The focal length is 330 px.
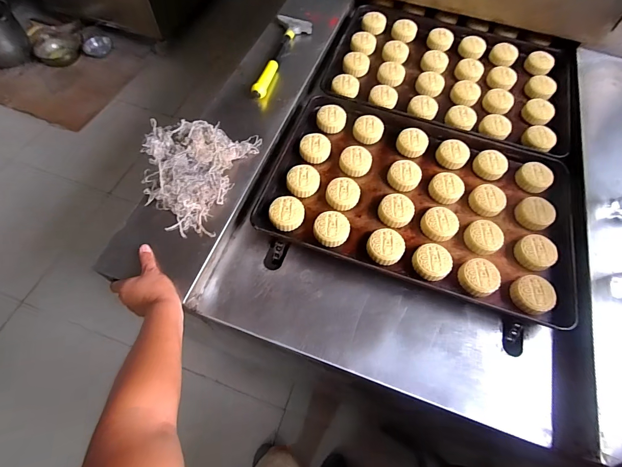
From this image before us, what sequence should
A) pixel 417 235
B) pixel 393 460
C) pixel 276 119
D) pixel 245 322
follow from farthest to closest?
pixel 393 460
pixel 276 119
pixel 417 235
pixel 245 322

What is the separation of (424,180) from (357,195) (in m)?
0.17

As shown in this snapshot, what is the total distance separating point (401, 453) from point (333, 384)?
1.028ft

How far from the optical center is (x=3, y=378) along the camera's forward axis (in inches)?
55.47

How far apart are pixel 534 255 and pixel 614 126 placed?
0.51 m

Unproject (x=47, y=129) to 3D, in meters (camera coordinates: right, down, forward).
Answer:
(-1.500, -0.594, 1.863)

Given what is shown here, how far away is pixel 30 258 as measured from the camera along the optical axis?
1501mm

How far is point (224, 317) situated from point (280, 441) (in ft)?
2.98

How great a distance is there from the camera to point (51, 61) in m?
2.07

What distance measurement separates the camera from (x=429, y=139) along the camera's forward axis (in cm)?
75.7

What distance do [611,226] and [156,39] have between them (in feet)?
8.22

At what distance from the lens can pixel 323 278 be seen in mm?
616

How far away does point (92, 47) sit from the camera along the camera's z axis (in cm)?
214.5

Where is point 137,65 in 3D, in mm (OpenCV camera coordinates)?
(-1169, -1132, 2210)

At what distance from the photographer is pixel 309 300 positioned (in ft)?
1.97

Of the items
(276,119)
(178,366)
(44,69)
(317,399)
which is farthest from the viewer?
(44,69)

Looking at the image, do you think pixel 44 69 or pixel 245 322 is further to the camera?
pixel 44 69

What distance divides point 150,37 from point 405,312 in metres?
2.42

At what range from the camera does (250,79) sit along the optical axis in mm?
771

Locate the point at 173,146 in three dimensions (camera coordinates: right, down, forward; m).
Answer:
(-0.264, -0.167, 0.630)

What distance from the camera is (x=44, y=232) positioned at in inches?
65.45

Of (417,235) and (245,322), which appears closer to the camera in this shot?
(245,322)
